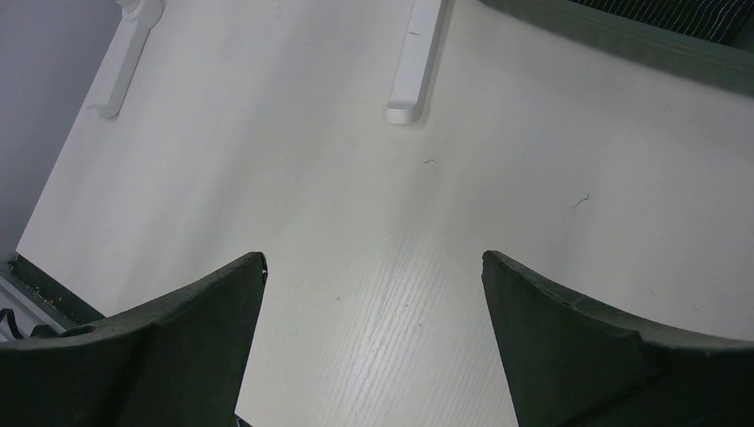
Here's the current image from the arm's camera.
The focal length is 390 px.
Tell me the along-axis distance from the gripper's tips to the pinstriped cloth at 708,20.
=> 7.9 inches more.
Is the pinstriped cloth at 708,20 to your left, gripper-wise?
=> No
